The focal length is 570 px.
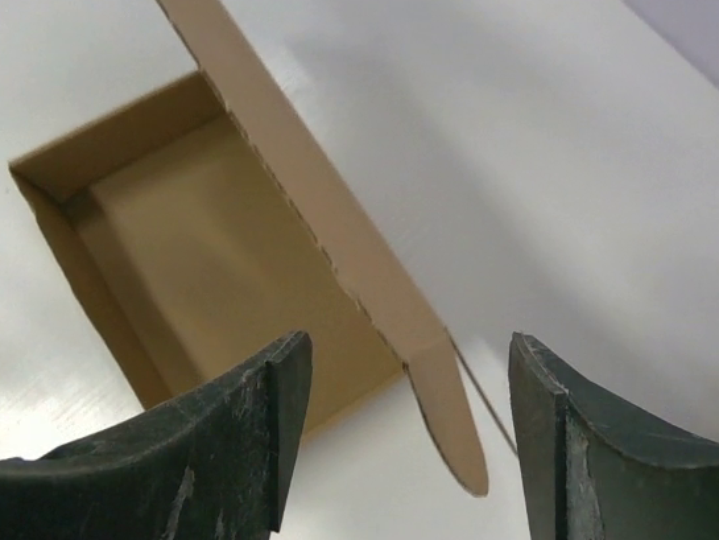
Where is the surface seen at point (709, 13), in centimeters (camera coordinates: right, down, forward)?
(29.8, -21.9, 45.3)

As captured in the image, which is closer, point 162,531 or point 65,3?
point 162,531

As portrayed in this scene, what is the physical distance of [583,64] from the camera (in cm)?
49.5

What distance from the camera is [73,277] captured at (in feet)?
1.342

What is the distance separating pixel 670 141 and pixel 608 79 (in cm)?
7.9

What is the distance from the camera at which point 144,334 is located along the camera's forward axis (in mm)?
434

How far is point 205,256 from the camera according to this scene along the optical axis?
17.65 inches

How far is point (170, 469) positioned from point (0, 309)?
0.432 meters

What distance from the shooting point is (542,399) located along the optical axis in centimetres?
9.7

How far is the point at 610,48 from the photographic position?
0.499 m

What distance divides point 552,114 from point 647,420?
44.9cm

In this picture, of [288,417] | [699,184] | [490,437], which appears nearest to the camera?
[288,417]

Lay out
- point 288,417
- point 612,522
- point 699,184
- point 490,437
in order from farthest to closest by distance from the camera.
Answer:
point 699,184
point 490,437
point 288,417
point 612,522

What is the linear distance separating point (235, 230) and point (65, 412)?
17.2 centimetres

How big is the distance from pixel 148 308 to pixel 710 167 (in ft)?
1.575

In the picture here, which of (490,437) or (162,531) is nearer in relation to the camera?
(162,531)

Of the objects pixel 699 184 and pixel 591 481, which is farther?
pixel 699 184

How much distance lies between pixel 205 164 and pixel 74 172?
89 mm

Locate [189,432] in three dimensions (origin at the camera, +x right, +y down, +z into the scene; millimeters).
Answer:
(-24, 23, 84)

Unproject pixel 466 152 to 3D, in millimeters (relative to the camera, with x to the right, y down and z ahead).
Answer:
(90, -98, 472)

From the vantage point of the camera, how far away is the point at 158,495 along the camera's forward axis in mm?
70

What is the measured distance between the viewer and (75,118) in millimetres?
475

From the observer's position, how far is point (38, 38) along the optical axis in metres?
0.490
